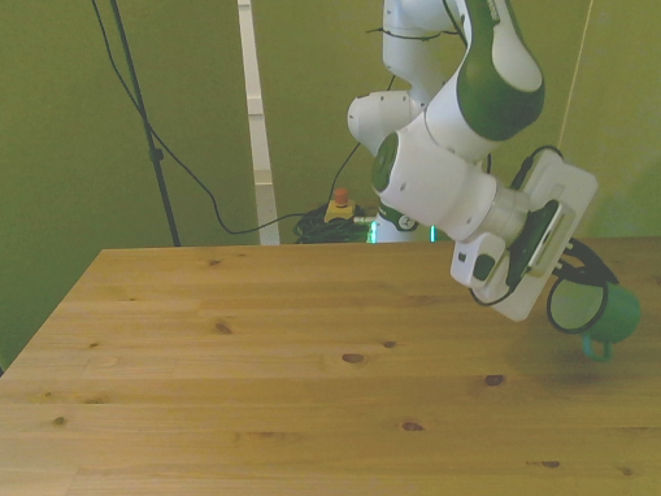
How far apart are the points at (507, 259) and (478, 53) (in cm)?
22.9
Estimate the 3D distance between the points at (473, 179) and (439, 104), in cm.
9.5
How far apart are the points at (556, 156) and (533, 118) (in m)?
0.092
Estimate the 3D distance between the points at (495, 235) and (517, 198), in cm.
5.0
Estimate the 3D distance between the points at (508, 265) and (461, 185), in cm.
12.5
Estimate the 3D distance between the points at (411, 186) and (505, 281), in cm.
17.4
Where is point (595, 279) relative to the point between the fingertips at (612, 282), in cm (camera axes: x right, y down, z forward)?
-3.0, -0.3, -1.6
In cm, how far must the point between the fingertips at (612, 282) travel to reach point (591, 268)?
4.6
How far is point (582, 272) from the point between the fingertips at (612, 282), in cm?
5.4
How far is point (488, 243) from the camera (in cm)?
58.5
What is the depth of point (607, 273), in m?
0.641
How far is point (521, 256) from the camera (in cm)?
61.7
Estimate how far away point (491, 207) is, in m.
0.570
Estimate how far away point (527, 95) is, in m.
0.519
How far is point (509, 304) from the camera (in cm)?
62.4
